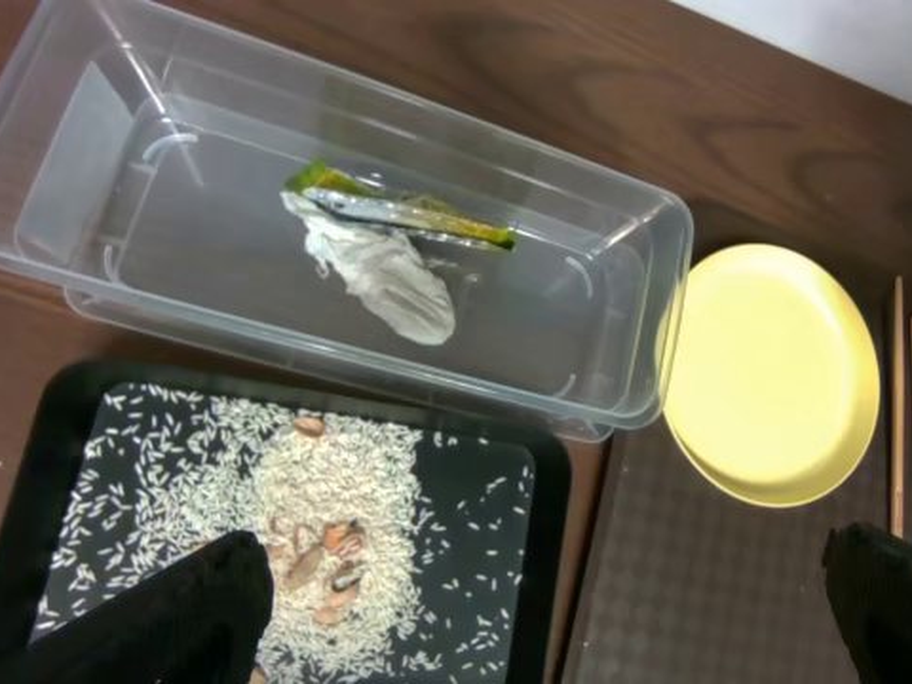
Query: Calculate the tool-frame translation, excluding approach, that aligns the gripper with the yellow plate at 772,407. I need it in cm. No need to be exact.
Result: right: 17 and down: 17
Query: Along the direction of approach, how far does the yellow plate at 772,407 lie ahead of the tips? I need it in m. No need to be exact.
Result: 0.31
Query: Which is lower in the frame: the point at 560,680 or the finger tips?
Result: the point at 560,680
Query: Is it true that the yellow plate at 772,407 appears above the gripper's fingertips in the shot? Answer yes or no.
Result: yes
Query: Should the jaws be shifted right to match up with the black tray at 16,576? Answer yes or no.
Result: no
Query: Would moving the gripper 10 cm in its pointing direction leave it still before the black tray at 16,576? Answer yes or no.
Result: yes
